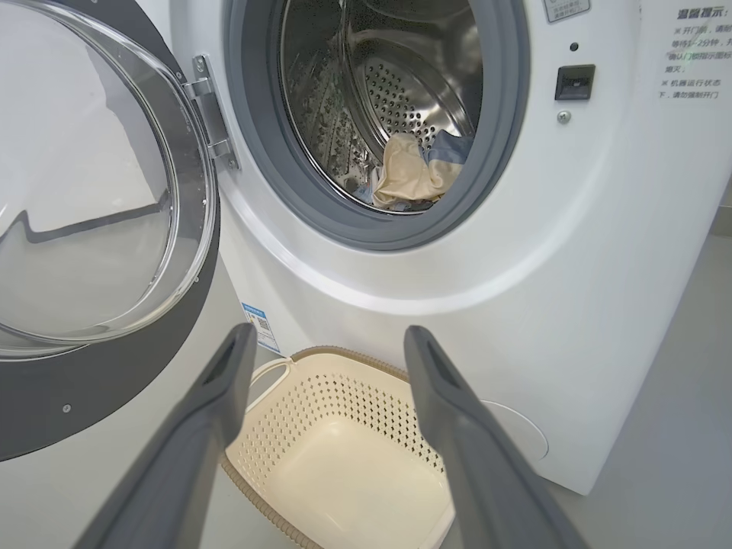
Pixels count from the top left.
The estimated depth of the surface at [607, 189] from the camera is twenty-six centimetres.
The estimated depth of the surface at [698, 30] from the camera is twenty centimetres.
The estimated depth of the surface at [534, 348] from the camera is thirty-six centimetres.
The estimated depth of the surface at [392, 335] from the camera is forty-six centimetres.
The estimated depth of the surface at [499, 156] from the camera is thirty centimetres.
The estimated depth of the surface at [386, 502] from the camera is forty-eight centimetres.
The estimated depth of the surface at [340, 181] from the camera is fifty-two centimetres.
The direct distance between the surface at [534, 348] and the surface at [340, 181] works out to thirty-one centimetres.
